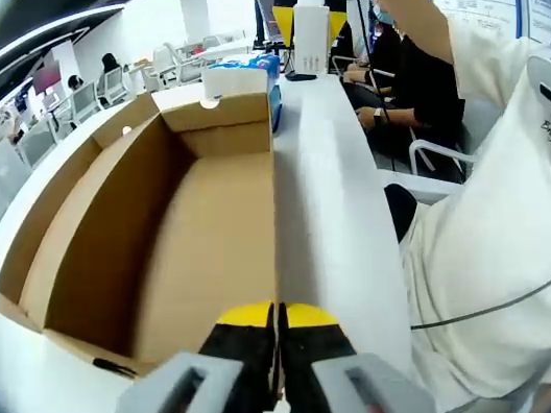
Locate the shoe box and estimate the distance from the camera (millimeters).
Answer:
[199,235], 219 millimeters

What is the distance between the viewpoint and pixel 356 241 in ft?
0.673

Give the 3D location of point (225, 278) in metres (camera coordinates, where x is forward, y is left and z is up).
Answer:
(0.185, 0.044, -0.065)

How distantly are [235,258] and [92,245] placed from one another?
13.4cm

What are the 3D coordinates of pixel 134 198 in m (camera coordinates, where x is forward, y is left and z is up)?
(0.201, 0.152, 0.008)

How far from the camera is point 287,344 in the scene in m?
0.067

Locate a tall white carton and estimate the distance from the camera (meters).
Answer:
(311,37), 0.135 meters

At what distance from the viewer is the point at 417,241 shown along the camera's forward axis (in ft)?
0.878

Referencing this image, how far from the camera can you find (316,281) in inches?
7.14

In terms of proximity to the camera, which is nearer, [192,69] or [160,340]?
[160,340]

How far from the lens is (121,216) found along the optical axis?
179mm

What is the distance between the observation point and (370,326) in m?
0.148

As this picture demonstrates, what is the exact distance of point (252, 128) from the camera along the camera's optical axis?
11.06 inches

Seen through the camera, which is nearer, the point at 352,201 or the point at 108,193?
the point at 108,193

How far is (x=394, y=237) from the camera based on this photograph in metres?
0.203

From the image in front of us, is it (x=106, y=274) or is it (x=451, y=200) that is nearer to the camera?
(x=106, y=274)

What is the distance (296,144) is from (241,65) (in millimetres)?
147

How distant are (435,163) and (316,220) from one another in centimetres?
73.8

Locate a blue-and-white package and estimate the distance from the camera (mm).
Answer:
(255,66), 259 mm

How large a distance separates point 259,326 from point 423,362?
230 millimetres
